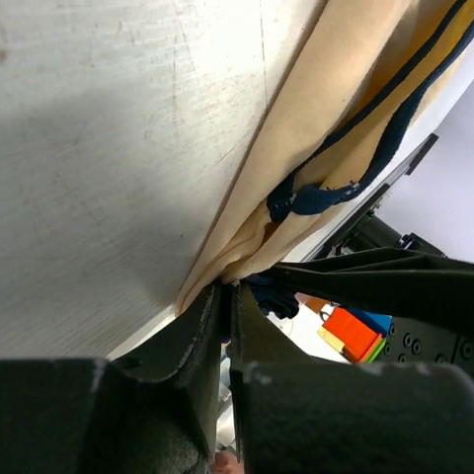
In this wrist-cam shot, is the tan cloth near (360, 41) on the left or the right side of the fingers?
Right.

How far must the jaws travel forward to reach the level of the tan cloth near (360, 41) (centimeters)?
Roughly 1.4 centimeters.

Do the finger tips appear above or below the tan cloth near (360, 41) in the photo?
Below.

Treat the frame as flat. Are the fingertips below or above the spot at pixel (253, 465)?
Above.

